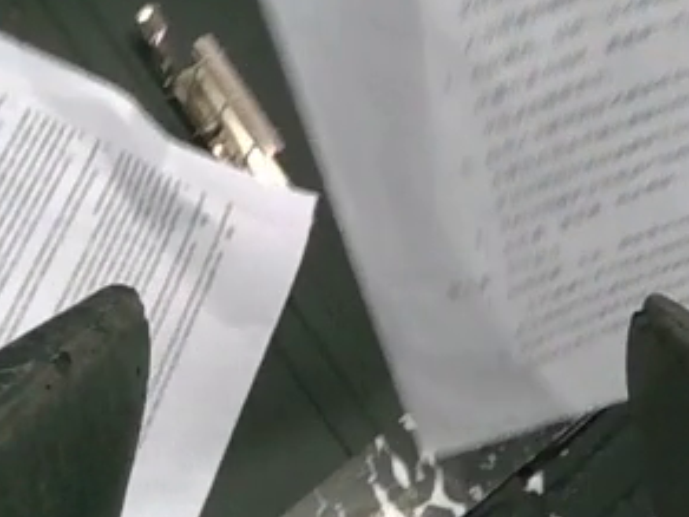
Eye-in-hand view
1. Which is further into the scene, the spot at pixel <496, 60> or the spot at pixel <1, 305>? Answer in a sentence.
Between the spot at pixel <496, 60> and the spot at pixel <1, 305>, the one lying at greater depth is the spot at pixel <1, 305>.
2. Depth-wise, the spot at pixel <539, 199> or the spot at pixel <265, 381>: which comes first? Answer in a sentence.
Of the spot at pixel <539, 199> and the spot at pixel <265, 381>, the lower depth value goes to the spot at pixel <539, 199>.
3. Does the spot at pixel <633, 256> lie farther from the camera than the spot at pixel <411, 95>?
Yes.
